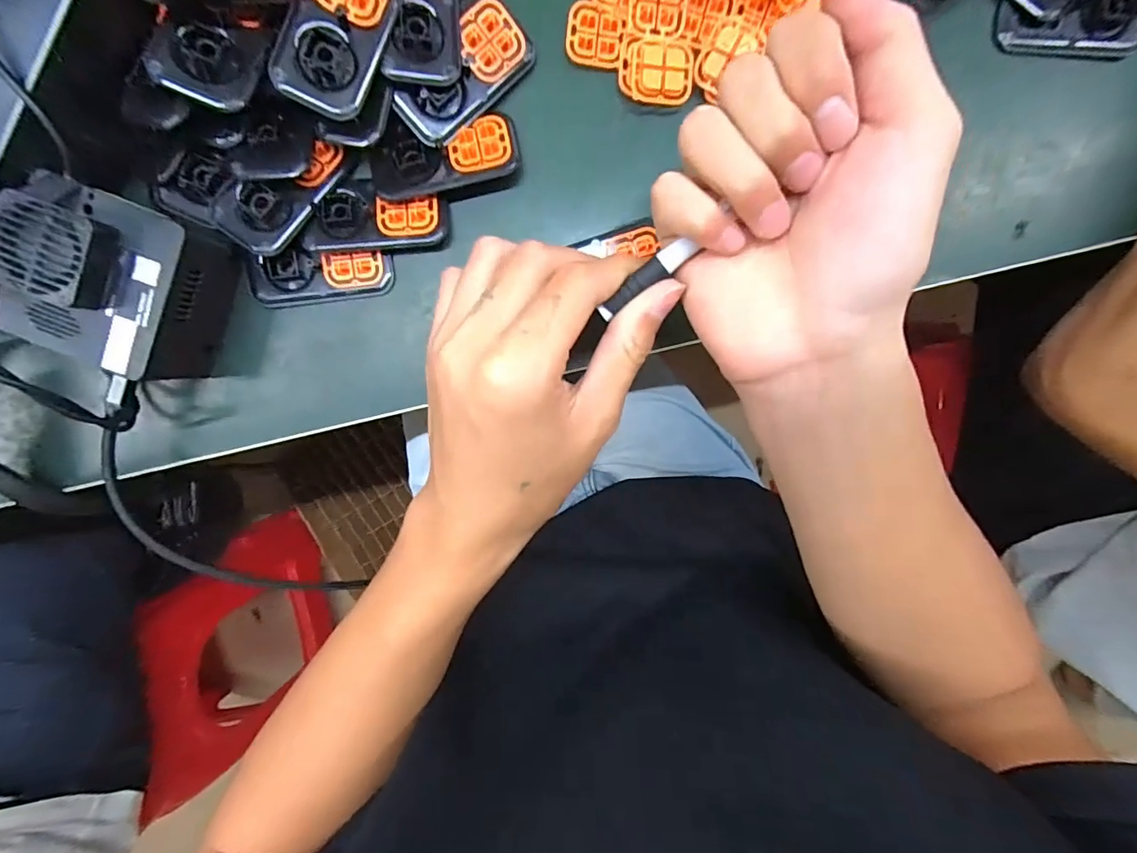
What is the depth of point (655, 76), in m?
0.244
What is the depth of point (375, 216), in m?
0.254
